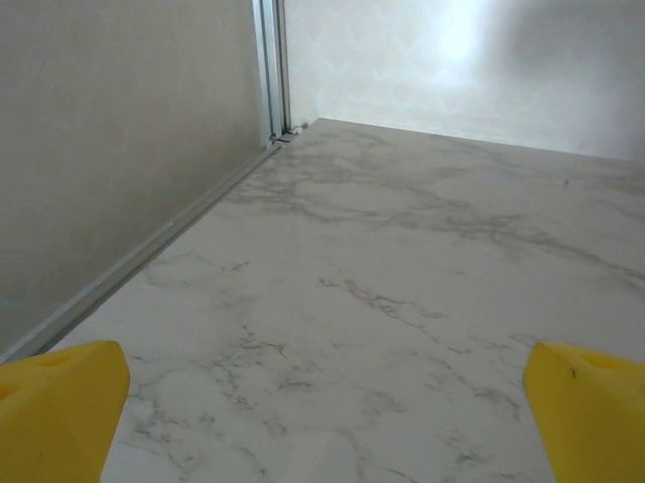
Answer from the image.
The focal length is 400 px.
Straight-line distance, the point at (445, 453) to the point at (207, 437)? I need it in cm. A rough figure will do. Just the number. 13
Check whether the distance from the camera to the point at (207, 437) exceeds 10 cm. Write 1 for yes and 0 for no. 1
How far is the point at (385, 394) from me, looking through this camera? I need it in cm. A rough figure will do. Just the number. 23
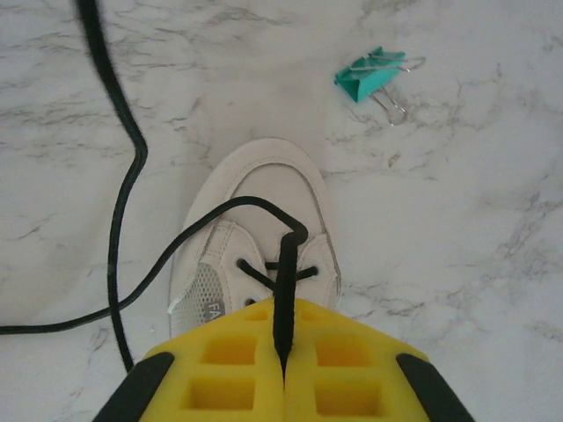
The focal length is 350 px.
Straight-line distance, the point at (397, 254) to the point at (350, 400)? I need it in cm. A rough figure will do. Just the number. 19
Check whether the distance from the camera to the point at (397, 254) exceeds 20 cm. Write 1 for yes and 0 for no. 1
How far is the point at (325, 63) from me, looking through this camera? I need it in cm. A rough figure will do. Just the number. 27
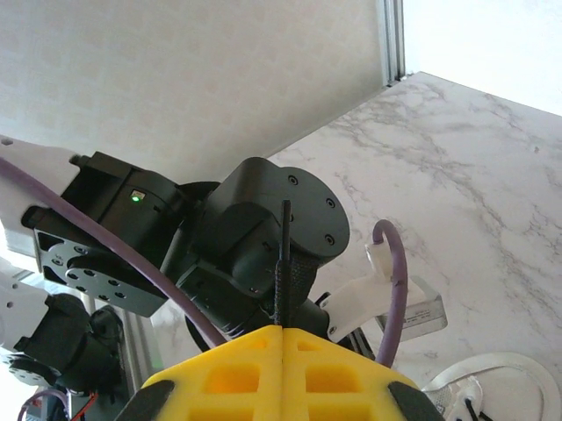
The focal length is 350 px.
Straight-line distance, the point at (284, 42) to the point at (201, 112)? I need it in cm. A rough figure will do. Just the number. 21
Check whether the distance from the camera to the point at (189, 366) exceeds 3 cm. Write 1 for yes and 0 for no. 1
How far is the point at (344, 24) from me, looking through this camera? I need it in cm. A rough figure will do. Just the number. 71
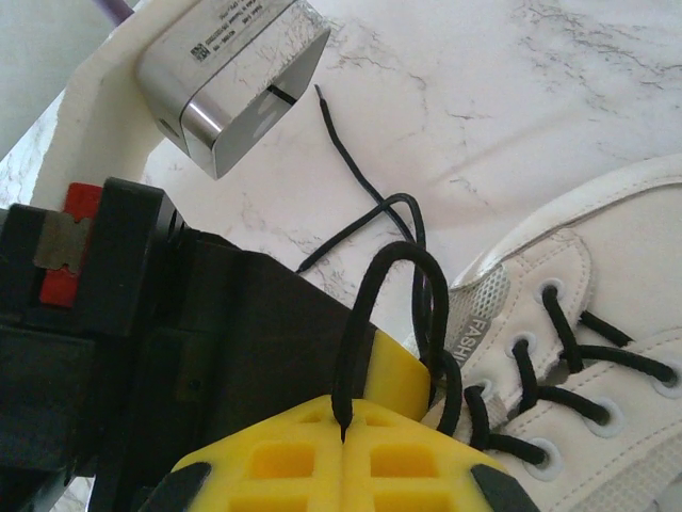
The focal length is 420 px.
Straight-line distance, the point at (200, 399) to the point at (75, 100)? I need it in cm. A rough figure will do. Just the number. 7
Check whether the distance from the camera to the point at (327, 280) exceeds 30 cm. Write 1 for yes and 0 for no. 0
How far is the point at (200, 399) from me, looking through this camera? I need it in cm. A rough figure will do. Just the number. 9
